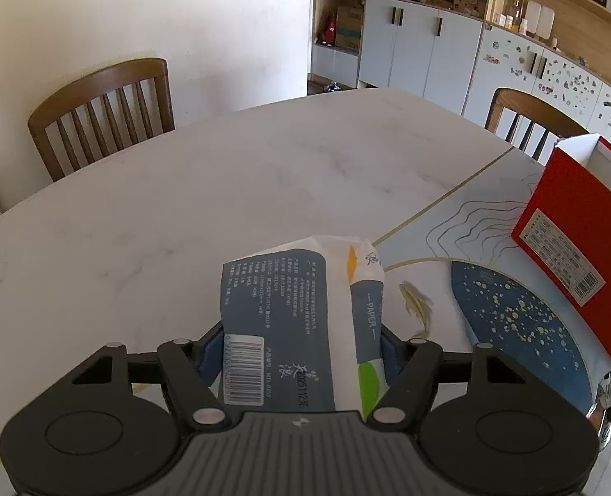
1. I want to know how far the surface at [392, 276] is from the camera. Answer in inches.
About 8.7 inches.
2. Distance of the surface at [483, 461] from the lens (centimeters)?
About 4.0 centimeters.
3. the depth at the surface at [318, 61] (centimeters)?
About 258.6 centimeters.
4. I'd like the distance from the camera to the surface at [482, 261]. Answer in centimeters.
About 23.7 centimeters.
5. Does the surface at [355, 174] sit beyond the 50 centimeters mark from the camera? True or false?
False.
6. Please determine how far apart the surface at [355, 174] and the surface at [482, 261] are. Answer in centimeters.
About 15.3 centimeters.
